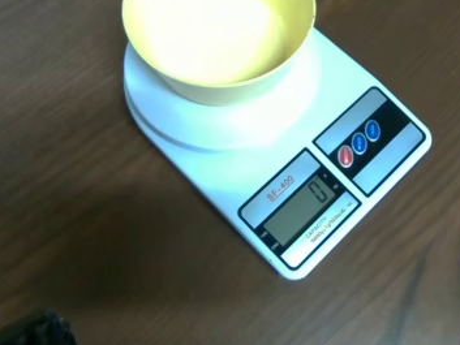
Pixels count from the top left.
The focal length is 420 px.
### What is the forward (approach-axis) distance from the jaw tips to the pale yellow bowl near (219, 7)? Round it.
26 cm

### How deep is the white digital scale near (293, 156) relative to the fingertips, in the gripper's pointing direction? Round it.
20 cm

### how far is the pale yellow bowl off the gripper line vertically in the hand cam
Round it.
Up 6 cm

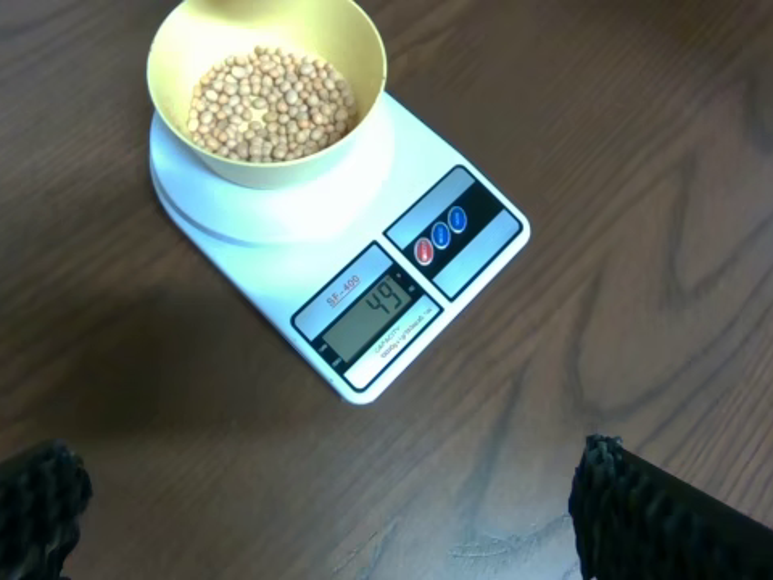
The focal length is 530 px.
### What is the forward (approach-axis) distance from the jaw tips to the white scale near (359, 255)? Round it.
20 cm

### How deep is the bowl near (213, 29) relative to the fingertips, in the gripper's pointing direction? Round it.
25 cm

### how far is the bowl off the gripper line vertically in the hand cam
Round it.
Up 8 cm

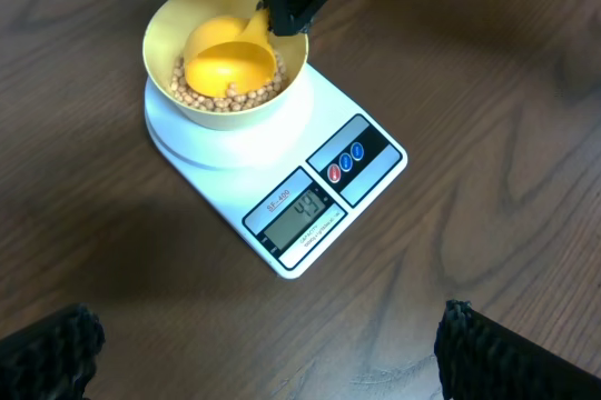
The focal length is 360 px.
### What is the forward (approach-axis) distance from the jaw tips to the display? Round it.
18 cm

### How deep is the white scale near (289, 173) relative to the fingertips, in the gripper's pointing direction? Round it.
20 cm

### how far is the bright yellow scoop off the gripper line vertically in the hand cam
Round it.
Up 5 cm

